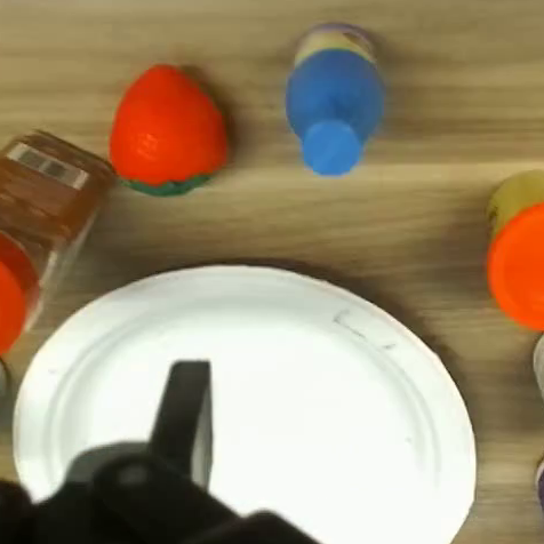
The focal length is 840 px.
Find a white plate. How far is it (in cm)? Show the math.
Position in the image: (345, 438)
Opposite edges: (36, 354), (475, 461)
Span in pixels = sqrt((475 - 36)**2 + (461 - 354)**2) = 452 px
True span ~ 20.8 cm
Depth = focal length * true span / span in pixels = 840 * 20.8 / 452 = 38.7 cm
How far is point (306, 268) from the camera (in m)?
0.371
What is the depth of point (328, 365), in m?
0.389
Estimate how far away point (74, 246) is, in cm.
31.1
